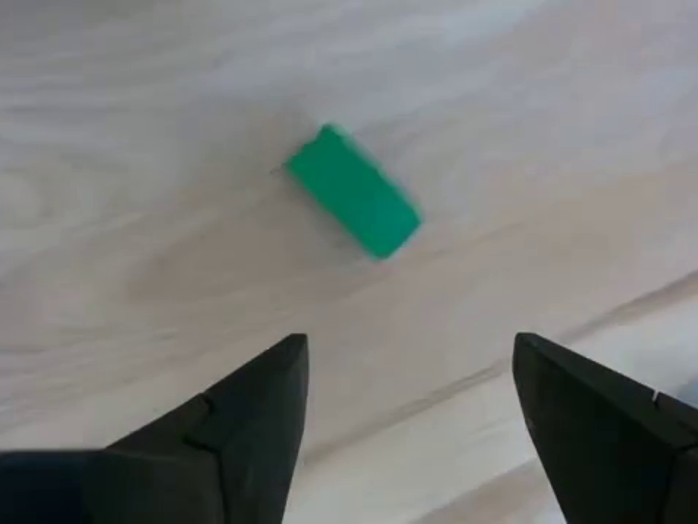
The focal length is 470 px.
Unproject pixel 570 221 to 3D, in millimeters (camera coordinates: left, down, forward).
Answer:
(-79, -14, 164)

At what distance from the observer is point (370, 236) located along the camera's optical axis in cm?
14.6

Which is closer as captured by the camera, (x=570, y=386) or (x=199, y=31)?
(x=570, y=386)

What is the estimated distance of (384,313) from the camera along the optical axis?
0.509ft

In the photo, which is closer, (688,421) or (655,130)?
(688,421)

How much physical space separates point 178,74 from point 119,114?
0.018 meters

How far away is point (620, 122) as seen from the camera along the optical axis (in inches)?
6.33

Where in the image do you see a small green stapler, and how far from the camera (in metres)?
[351,211], 0.143 metres

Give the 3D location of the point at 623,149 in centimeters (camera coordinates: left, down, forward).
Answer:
(-9.7, -4.0, 16.3)

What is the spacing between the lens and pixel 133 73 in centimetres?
12.4

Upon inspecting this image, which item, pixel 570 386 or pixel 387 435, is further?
pixel 387 435

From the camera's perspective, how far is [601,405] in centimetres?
7.1

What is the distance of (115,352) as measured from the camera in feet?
0.452

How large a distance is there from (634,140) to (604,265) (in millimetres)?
46

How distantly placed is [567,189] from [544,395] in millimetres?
96

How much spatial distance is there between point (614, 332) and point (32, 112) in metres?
0.203

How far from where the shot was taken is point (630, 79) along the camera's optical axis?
15.8 cm

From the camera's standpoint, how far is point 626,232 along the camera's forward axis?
0.559ft
